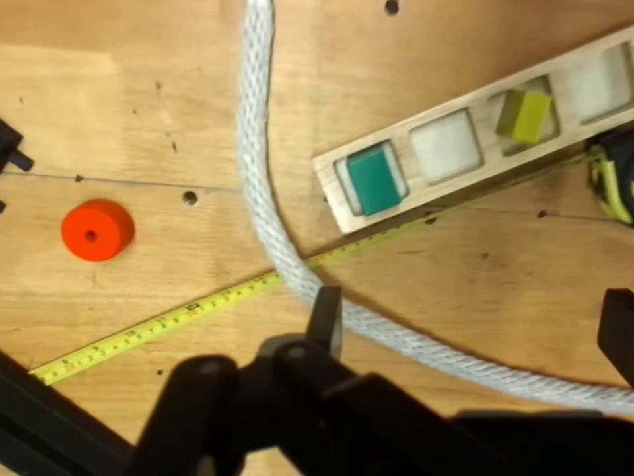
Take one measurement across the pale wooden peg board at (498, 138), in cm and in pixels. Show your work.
Actual size ≈ 5.2 cm
Edges: (478, 89), (510, 167)
Size in pixels = √((510 − 478)² + (167 − 89)²) = 84 px
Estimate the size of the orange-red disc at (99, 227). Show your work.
Actual size ≈ 4.0 cm
Edges: (72, 253), (121, 207)
Size in pixels = √((121 − 72)² + (253 − 207)²) = 67 px
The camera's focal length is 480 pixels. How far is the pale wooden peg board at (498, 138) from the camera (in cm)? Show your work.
Distance = focal length × actual size / size in pixels = 480 × 5.2 / 84 = 29.7 cm
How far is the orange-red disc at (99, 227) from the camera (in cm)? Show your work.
Distance = focal length × actual size / size in pixels = 480 × 4.0 / 67 = 28.7 cm
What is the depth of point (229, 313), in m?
0.342
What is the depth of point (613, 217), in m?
0.308
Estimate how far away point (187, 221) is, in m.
0.319
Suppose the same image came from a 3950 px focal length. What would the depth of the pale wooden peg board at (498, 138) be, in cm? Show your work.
Distance = focal length × actual size / size in pixels = 3950 × 5.2 / 84 = 244.5 cm
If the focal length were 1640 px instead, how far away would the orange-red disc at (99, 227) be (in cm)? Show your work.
Distance = focal length × actual size / size in pixels = 1640 × 4.0 / 67 = 97.9 cm
